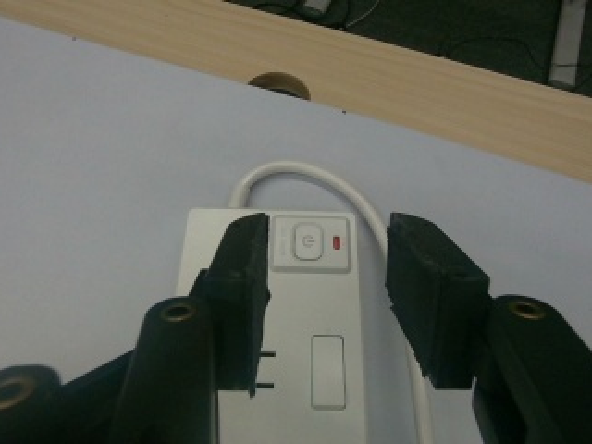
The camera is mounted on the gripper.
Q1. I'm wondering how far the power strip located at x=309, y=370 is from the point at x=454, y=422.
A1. roughly 7.5 centimeters

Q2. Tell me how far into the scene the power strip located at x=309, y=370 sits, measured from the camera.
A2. roughly 16.9 centimeters

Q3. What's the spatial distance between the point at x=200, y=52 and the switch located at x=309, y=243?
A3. roughly 20.2 centimeters

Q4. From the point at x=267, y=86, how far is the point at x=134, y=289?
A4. roughly 17.8 centimeters

